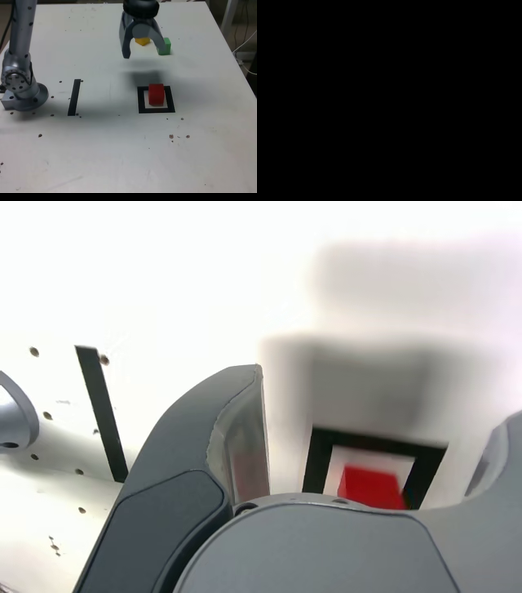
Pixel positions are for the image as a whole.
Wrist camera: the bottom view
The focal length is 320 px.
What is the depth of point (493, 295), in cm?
17.4
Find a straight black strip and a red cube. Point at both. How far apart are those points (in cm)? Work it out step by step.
Straight black strip: pixel (102, 413), depth ≈ 28.0 cm
Red cube: pixel (372, 487), depth ≈ 23.6 cm
Offset across the image ≈ 22.9 cm
Depth offset = 28.0 - 23.6 = 4.4 cm
Total distance = √(offset across the image² + depth offset²) = √(22.9² + 4.4²) = 23.3 cm
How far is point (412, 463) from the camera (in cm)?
24.1
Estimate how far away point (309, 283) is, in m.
0.190
